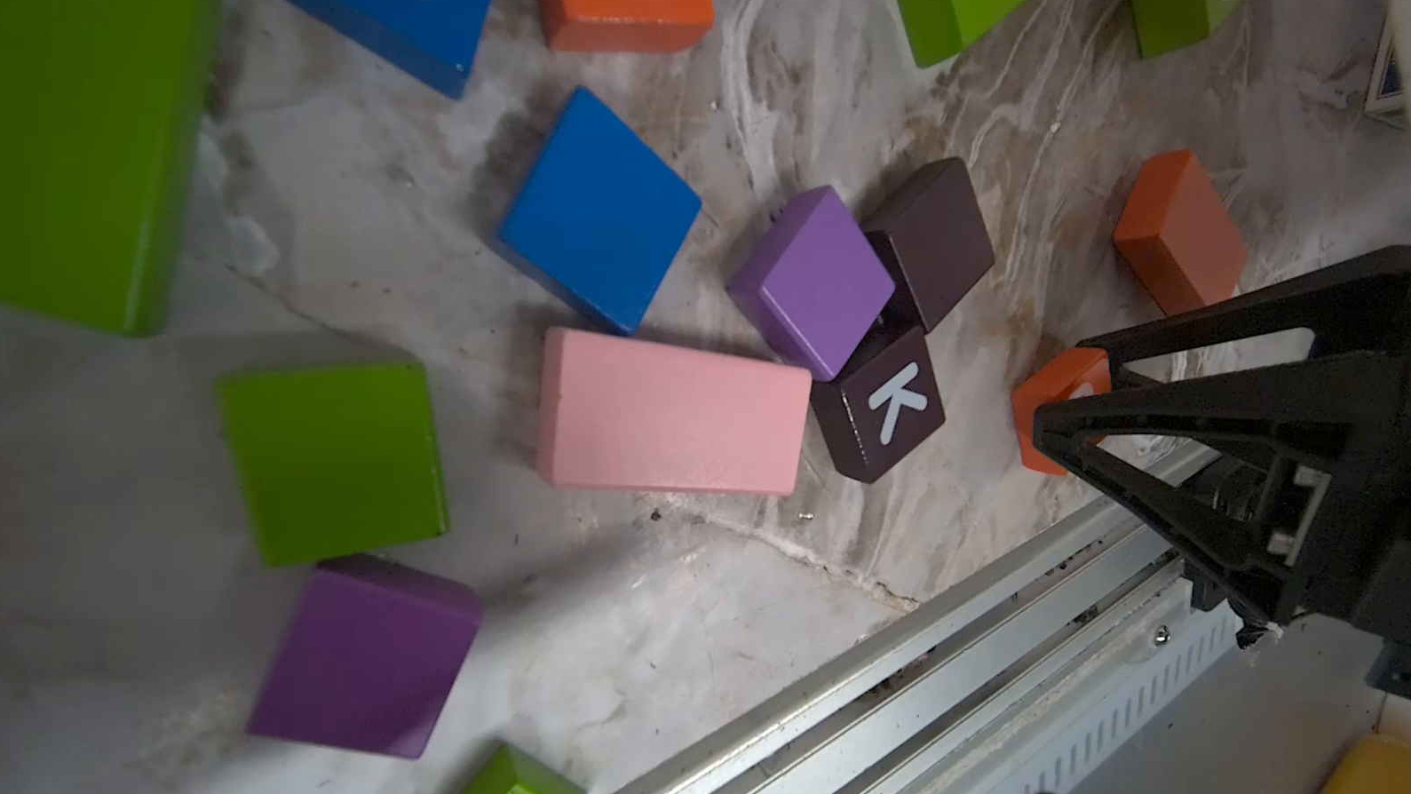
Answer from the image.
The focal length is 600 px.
The camera sees the block located at (x=654, y=416) at a depth of 13 cm.
The length of the block located at (x=654, y=416) is about 6 cm.
